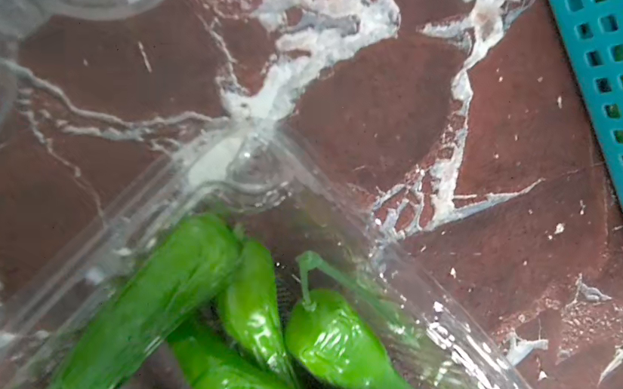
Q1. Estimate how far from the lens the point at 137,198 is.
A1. 15.6cm from the camera.

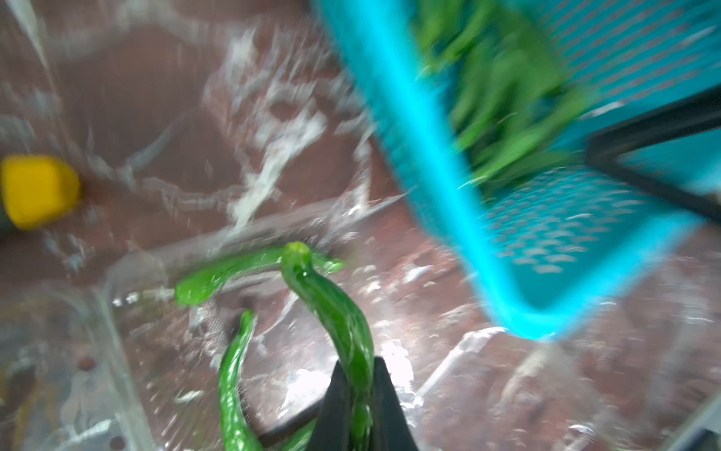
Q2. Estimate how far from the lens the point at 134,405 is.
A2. 16.0cm from the camera.

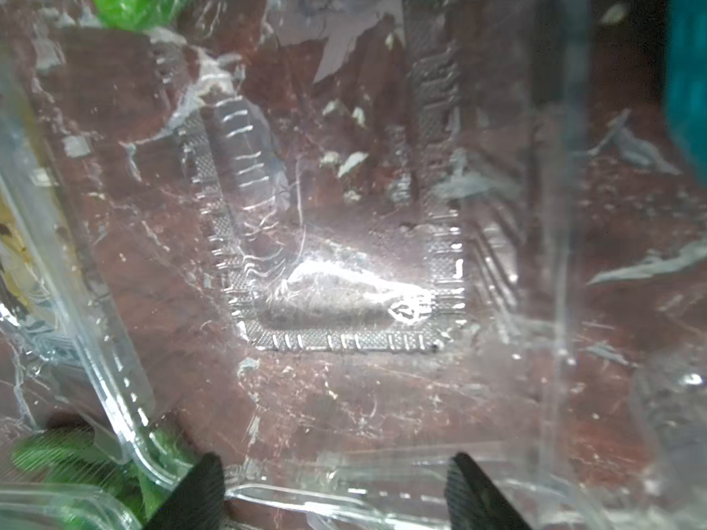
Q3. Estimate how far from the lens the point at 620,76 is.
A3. 10.2cm from the camera.

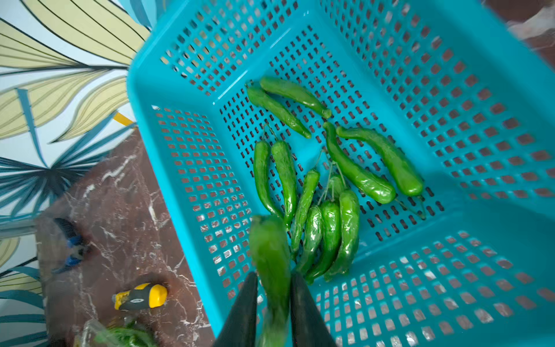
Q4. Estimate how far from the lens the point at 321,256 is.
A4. 20.7cm from the camera.

